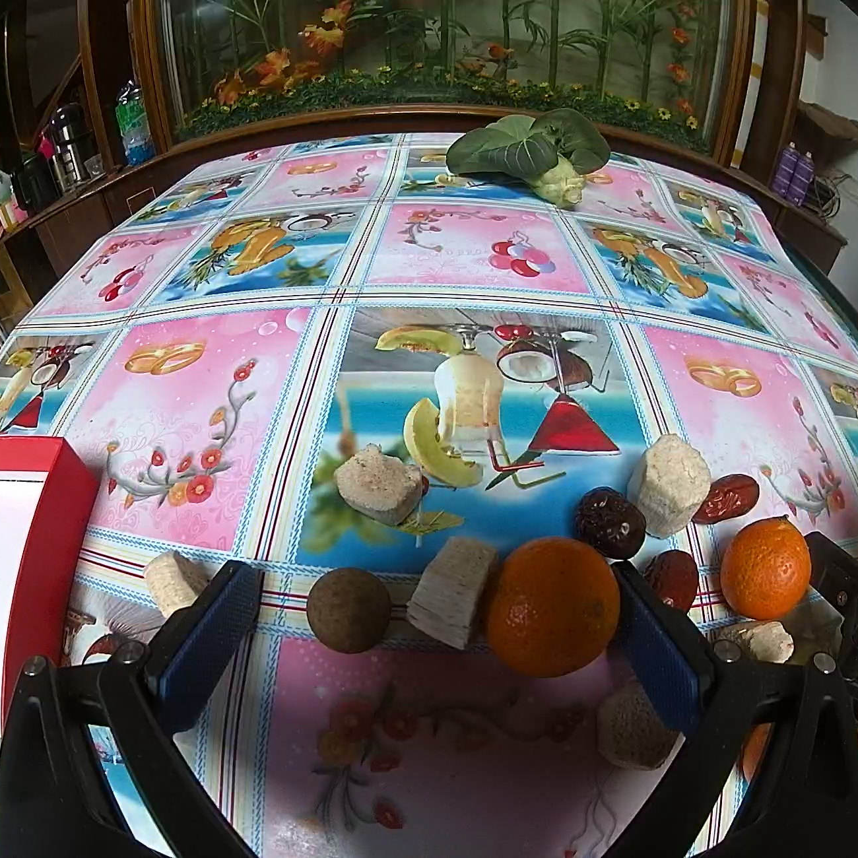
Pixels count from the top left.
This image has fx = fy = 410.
To grasp the pale puffed-grain block at [453, 591], what opening width is needed?
=> 1.5 cm
Find the depth of the dark red dates at [610, 523].
=> 11.0 cm
In this picture, how far from the camera is the round brown longan-like fruit at [349, 611]?
=> 9.0 cm
